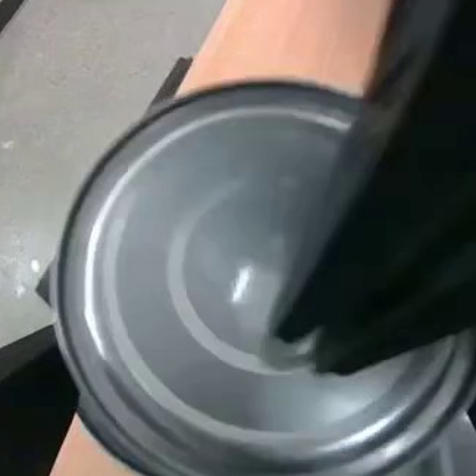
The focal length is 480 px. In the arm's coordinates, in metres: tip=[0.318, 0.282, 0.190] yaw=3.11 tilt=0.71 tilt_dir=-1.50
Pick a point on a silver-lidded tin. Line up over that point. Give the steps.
Silver-lidded tin: pixel (257, 357)
Going straight down, the gripper lands at: (269, 336)
Error right in the picture ≈ -0.002 m
Error up in the picture ≈ -0.008 m
Picture right, in the arm's axes = (cos(yaw), sin(yaw)) = (cos(3.11), sin(3.11)) = (-1.000, 0.032)
Picture up, in the arm's axes = (-sin(yaw), cos(yaw)) = (-0.032, -1.000)
Move = error right · picture right + error up · picture up = -0.002 · (-1.000, 0.032) + (-0.008) · (-0.032, -1.000) = (0.002, 0.008) m
New position = tip + move = (0.318, 0.282) + (0.002, 0.008) = (0.320, 0.290) m
Distance to move = √(0.002² + 0.008²) = 0.008 m
Lined up already (within 0.02 m)? 0.008 < 0.02, so yes
